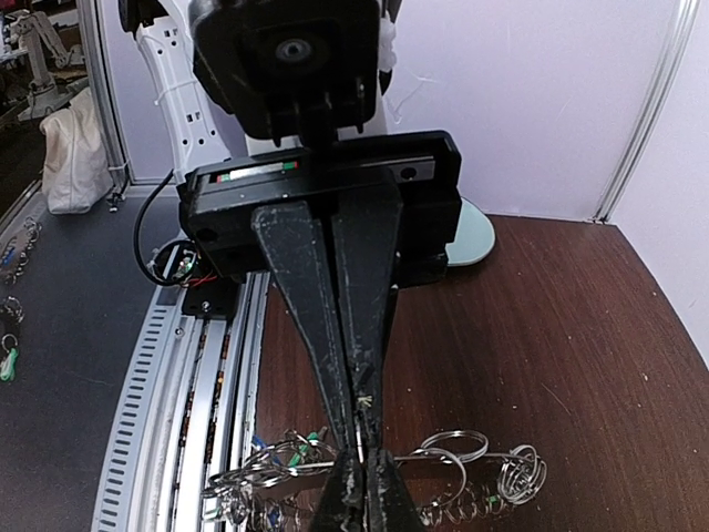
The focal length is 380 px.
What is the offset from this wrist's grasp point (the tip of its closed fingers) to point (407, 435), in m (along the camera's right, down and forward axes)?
(0.047, 0.121, 0.265)

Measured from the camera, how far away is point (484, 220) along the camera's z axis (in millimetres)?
599

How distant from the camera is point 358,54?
2.69 inches

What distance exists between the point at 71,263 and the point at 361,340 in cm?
57.4

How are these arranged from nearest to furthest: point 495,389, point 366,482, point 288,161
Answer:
1. point 366,482
2. point 288,161
3. point 495,389

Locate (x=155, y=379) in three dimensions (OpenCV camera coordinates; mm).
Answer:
(-227, 130, 364)

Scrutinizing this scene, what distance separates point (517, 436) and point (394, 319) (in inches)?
8.09

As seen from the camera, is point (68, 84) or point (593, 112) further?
point (68, 84)

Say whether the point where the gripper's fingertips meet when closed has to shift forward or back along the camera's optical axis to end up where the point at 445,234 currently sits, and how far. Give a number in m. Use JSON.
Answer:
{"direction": "forward", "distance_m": 0.060}

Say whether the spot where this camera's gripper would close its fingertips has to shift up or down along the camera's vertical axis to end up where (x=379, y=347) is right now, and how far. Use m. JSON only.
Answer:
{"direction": "up", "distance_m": 0.031}

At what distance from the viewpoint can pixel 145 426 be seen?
12.69 inches

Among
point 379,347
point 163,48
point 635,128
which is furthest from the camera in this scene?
point 635,128

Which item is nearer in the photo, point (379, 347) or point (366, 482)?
point (366, 482)

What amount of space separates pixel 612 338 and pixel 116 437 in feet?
2.135

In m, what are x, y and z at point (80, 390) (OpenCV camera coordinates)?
(-0.321, 0.146, 0.332)

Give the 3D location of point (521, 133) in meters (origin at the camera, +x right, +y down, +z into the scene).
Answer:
(0.294, -0.236, 0.616)

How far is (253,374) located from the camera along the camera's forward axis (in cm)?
39.1

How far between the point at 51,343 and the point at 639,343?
2.747 feet

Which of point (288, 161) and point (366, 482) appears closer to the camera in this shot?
point (366, 482)

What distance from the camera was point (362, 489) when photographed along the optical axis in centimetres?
7.1

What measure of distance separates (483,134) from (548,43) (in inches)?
8.08

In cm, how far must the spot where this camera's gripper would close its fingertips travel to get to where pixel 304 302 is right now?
4.9

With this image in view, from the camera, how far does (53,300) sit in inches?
16.21

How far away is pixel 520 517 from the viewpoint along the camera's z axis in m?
0.292

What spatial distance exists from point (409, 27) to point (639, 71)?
0.464 meters

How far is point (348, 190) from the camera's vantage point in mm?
116

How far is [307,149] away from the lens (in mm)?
130
